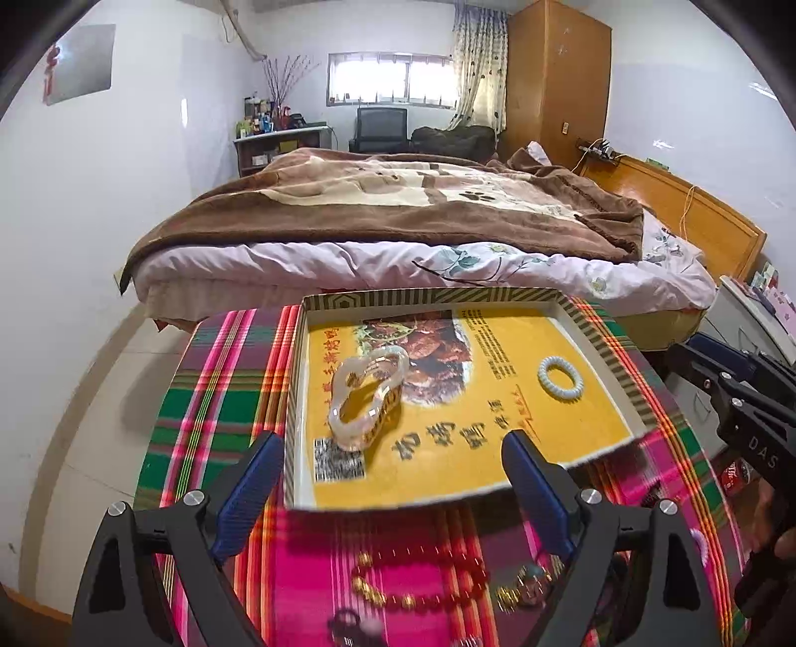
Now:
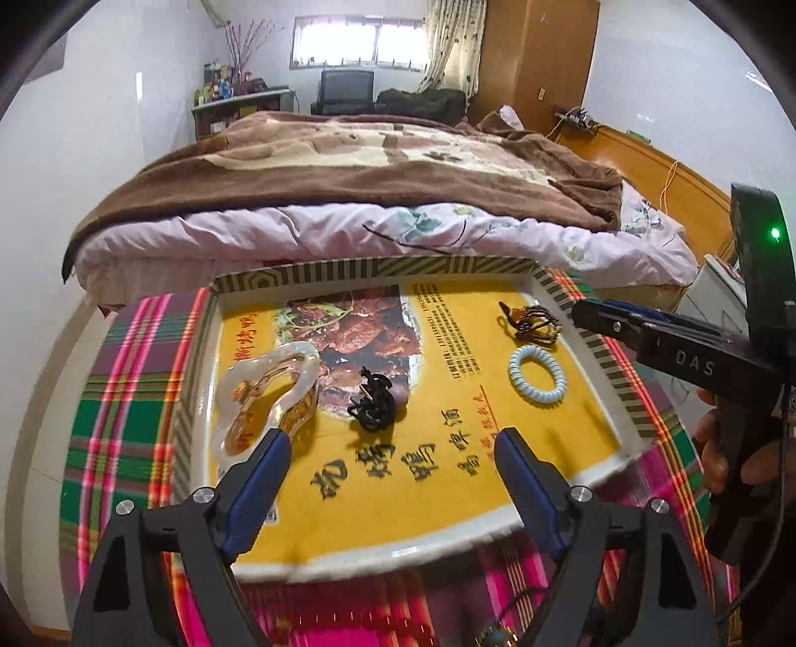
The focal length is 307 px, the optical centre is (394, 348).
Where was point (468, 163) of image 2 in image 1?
[501, 202]
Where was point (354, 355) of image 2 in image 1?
[421, 360]
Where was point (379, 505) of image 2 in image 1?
[444, 465]
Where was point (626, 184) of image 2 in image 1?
[647, 214]
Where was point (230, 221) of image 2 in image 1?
[292, 252]
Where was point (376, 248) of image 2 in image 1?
[424, 281]
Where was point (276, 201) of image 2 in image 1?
[334, 236]
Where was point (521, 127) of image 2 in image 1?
[548, 162]
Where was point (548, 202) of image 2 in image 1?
[574, 237]
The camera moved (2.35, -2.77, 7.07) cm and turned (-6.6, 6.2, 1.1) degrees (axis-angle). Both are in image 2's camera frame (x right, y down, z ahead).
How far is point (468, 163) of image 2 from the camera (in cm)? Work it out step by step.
In image 1: (501, 202)
Lens distortion: too large to triangulate
Depth ≈ 88.5 cm
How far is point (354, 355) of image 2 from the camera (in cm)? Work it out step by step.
In image 1: (421, 360)
Lens distortion: small
Without the rotation = (421, 360) rotated by (6.6, -6.2, -1.1) degrees = (388, 324)
Shift in x = 388 − 354 = 34 px
Pixels from centre = 388 − 394 = -6 px
Depth = (focal length × move right − pixels from centre × move ahead) ÷ shift = (307 × 2.35 − (-6) × 7.07) ÷ 34 = (721.45 − (-42.42)) ÷ 34 = 763.87 ÷ 34 = 22.5 cm
